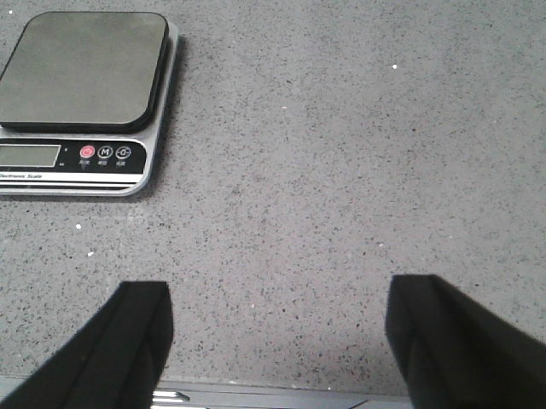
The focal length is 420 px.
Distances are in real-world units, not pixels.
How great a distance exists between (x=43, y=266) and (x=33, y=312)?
0.04 metres

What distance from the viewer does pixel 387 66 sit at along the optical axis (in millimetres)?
422

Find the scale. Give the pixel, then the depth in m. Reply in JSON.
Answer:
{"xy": [81, 95], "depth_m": 0.357}

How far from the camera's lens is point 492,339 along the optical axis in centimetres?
7.7

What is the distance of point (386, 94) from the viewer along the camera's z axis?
1.323 feet

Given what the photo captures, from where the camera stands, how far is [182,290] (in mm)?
306

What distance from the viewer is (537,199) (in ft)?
1.12

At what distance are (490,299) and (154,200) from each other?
264 millimetres

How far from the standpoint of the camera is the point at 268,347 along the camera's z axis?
285mm

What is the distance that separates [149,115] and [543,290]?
0.33 meters

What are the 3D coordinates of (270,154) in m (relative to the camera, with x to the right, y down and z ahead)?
(0.000, -0.035, 0.368)

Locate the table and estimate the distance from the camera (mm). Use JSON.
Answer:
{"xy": [273, 394], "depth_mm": 270}

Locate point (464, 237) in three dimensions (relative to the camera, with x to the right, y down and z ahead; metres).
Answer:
(0.149, 0.033, 0.325)

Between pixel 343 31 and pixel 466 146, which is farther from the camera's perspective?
pixel 343 31

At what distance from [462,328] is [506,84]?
15.55 inches

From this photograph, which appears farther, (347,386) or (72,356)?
(347,386)

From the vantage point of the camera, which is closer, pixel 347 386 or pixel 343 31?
pixel 347 386

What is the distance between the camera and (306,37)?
44.7cm

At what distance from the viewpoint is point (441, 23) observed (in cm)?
45.5
